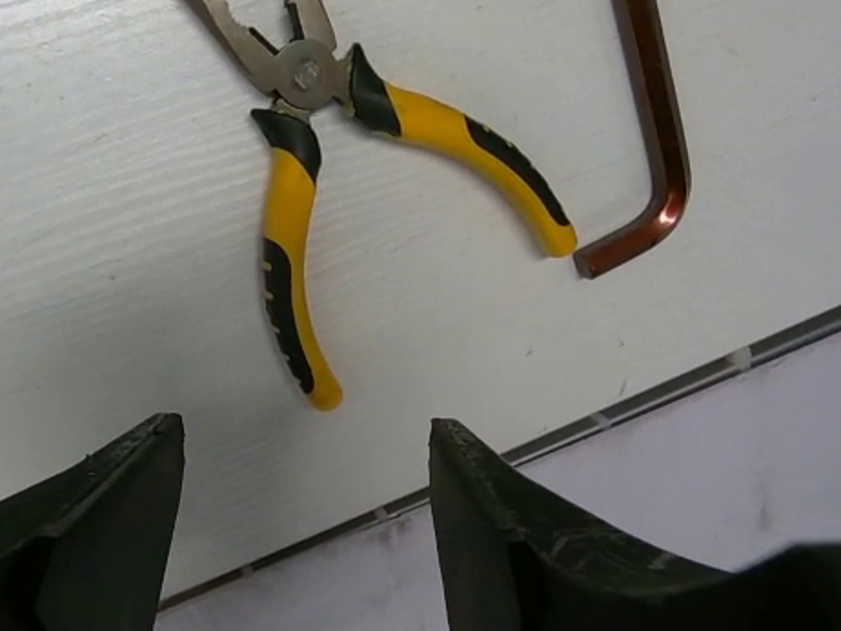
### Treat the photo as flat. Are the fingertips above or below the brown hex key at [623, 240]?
In the photo, the fingertips are below the brown hex key at [623, 240].

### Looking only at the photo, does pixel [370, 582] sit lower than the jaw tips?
Yes.

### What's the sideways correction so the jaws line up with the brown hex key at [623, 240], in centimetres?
10.7 cm to the right, roughly.

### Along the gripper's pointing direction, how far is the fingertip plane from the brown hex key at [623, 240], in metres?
The brown hex key at [623, 240] is 0.106 m ahead.

